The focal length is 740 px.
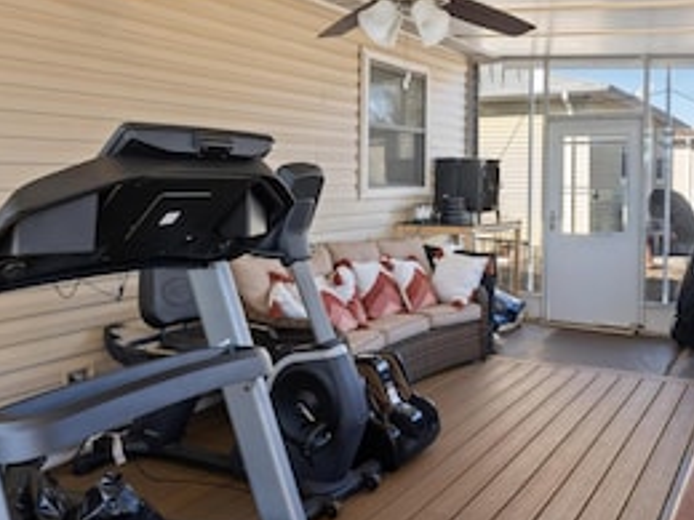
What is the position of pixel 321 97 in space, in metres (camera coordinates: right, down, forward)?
(-0.19, -1.40, 6.14)

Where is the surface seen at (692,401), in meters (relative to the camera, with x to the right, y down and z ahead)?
(2.44, 0.97, 5.12)

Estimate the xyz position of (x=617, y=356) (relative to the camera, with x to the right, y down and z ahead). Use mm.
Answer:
(2459, 832, 6569)

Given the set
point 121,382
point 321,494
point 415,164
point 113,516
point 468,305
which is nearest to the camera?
point 121,382

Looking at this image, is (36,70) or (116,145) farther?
(36,70)

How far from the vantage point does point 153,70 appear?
4673mm

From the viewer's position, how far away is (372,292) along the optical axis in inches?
221

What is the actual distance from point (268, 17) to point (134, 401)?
4064 millimetres

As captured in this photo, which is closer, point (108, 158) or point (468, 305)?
point (108, 158)

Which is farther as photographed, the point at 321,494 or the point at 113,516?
the point at 321,494

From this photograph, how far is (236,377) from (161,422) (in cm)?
213

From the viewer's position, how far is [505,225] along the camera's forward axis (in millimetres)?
7794

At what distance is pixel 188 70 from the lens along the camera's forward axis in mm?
4912

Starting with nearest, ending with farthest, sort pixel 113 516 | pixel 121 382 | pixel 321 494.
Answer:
pixel 121 382, pixel 113 516, pixel 321 494

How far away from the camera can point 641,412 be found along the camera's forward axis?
16.2 feet

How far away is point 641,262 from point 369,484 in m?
4.93

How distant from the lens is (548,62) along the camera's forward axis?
7919 millimetres

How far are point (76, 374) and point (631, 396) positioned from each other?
3661mm

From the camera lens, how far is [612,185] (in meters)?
7.67

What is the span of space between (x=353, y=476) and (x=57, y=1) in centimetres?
297

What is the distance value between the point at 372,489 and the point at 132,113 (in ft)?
8.52

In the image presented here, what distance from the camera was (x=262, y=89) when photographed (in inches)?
217

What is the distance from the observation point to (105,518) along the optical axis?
2.71 m
